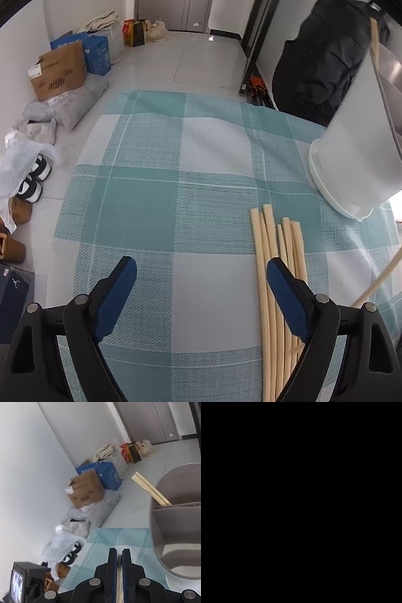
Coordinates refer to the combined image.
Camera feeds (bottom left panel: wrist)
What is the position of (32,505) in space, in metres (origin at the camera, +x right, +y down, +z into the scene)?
(-0.529, 0.012, 1.036)

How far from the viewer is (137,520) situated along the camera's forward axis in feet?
3.26

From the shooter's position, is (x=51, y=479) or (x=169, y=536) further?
(x=51, y=479)

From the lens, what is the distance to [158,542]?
0.552 feet

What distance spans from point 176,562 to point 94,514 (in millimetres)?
984

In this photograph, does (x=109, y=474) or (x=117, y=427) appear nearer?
(x=109, y=474)

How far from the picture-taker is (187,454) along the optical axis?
144.2 cm

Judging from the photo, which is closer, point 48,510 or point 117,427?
point 48,510

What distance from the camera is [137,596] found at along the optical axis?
64 millimetres

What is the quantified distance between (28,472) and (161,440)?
210.7 cm

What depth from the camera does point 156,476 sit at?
4.447 ft

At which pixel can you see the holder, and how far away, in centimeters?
(195, 525), 14.9 centimeters

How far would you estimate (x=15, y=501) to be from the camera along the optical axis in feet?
3.04

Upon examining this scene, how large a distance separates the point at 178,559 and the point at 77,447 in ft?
5.05

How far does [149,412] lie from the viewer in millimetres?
1920

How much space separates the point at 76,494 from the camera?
1.21 meters

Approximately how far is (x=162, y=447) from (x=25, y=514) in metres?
2.01

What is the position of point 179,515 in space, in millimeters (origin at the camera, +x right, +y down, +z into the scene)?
(94, 15, 154)
